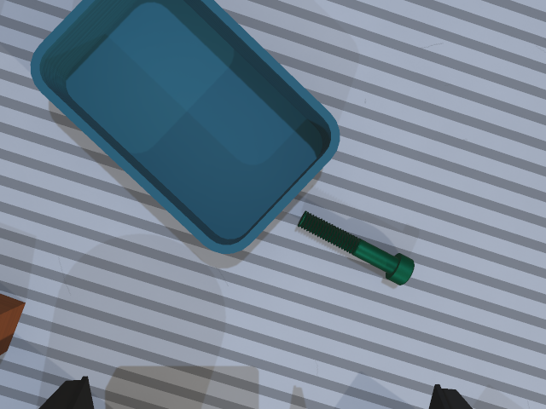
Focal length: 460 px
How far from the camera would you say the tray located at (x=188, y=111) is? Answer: About 244 mm
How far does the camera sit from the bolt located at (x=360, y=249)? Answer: About 239 mm
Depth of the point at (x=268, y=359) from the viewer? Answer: About 251 mm
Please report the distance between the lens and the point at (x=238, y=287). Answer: About 250 mm
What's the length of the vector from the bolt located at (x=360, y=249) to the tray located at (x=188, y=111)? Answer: About 116 mm
